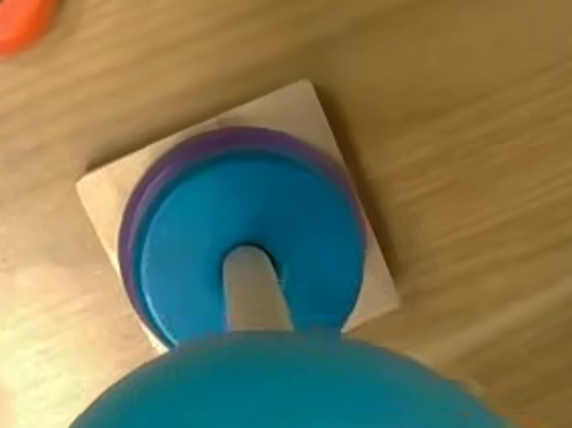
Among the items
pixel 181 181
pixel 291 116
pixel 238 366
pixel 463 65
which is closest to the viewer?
pixel 238 366

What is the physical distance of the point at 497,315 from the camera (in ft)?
0.97

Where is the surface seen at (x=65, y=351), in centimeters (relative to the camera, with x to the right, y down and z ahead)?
(-7.9, 5.0, 28.4)

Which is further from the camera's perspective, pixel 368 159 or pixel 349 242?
pixel 368 159

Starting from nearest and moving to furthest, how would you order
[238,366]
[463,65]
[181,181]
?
[238,366] → [181,181] → [463,65]

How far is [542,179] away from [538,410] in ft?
0.29

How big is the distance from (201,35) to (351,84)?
54 mm

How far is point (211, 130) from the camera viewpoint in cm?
25.1

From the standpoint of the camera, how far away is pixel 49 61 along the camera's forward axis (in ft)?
0.88

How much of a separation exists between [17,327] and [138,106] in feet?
0.29

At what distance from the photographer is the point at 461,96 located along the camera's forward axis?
0.28 meters

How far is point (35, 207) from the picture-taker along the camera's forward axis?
0.904 ft

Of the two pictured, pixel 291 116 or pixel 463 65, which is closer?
pixel 291 116

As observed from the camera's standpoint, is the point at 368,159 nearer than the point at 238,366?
No

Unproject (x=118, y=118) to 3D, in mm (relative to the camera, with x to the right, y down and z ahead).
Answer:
(-57, -33, 274)

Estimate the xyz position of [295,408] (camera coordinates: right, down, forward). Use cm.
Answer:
(0.1, 2.0, 8.1)

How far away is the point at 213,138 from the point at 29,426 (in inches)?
5.19

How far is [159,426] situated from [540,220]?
0.24m

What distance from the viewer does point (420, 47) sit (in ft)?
0.92

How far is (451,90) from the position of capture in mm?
284

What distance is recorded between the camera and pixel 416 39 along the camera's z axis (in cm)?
28.0

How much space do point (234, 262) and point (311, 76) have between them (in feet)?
0.30

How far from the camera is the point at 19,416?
28.5cm
